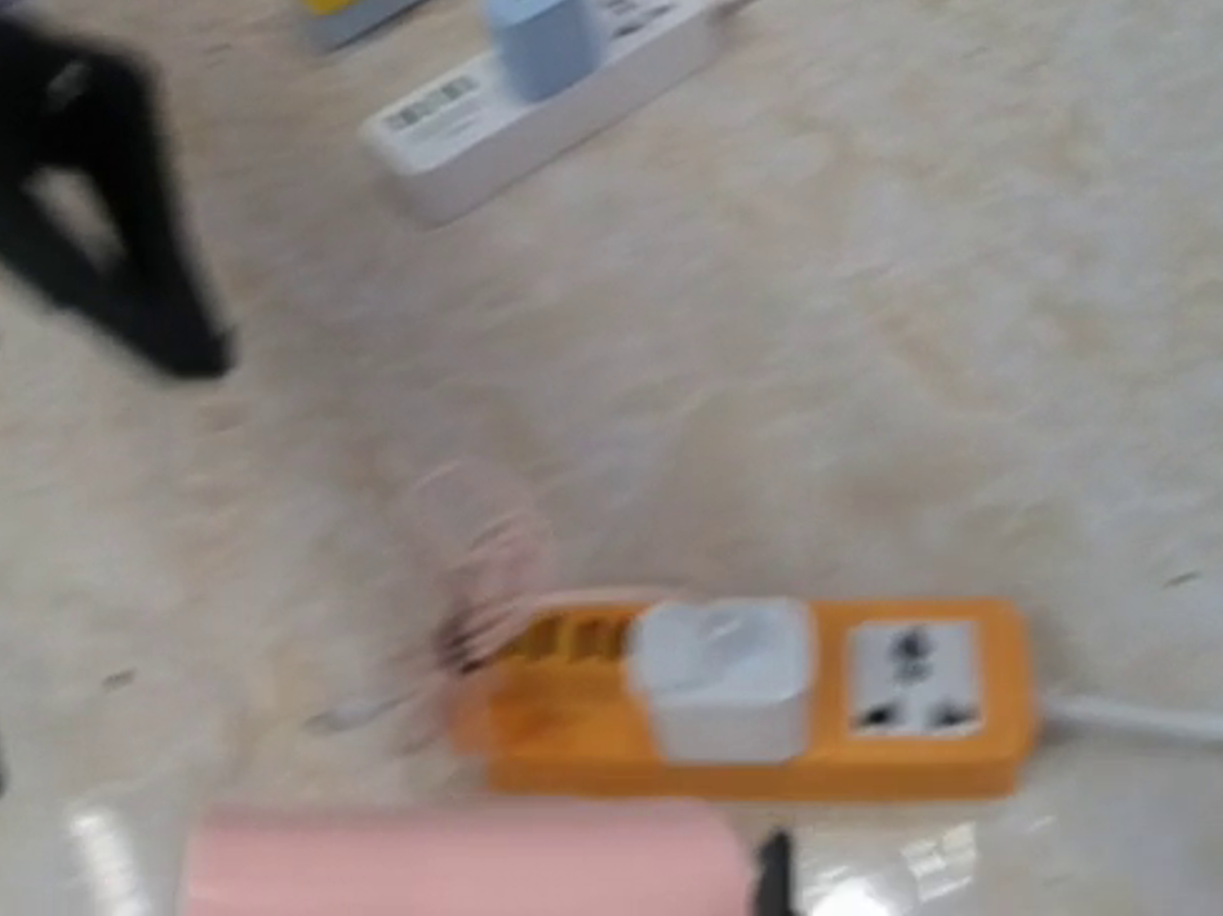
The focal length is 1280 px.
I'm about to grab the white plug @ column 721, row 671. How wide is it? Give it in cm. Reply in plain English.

That'd be about 4.3 cm.

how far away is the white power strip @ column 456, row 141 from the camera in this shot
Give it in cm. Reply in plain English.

51.7 cm from the camera.

